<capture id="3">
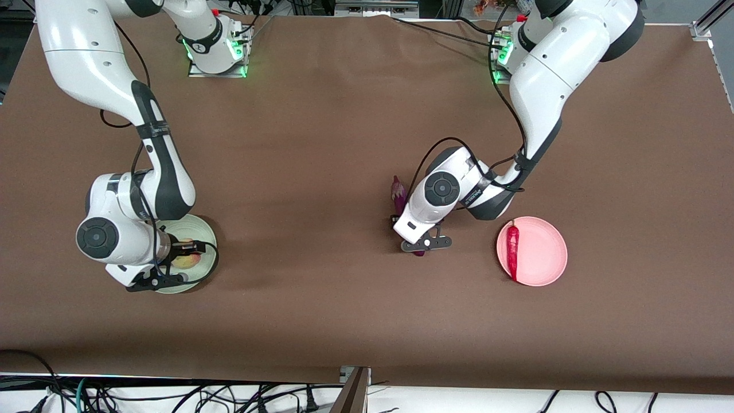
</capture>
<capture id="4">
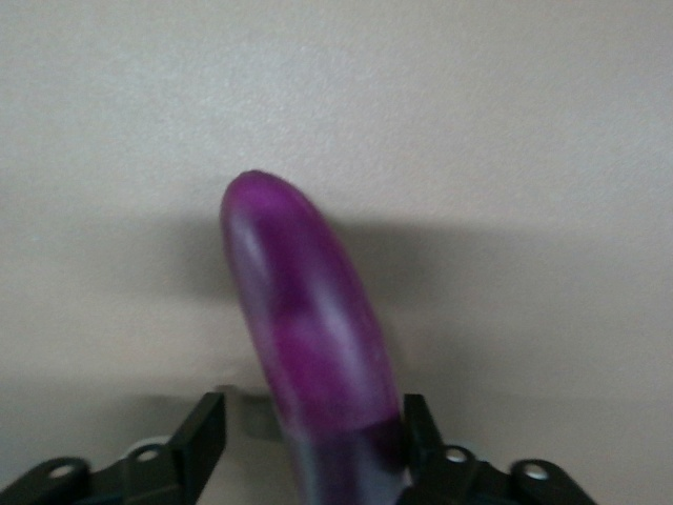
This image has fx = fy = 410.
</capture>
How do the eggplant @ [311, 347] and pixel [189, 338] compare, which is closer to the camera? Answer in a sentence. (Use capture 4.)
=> The eggplant @ [311, 347] is closer.
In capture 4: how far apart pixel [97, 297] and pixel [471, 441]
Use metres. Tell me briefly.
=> Looks like 0.15 meters.
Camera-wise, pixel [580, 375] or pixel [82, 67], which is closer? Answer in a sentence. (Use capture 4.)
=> Pixel [82, 67] sits closer.
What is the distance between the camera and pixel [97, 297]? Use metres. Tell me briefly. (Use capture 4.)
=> Somewhere near 0.15 meters.
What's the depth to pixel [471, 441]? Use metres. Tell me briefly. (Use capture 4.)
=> Around 0.16 meters.
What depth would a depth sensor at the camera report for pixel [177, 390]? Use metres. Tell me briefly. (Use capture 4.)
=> Roughly 0.15 meters from the viewpoint.
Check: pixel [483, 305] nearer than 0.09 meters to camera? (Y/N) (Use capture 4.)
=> N
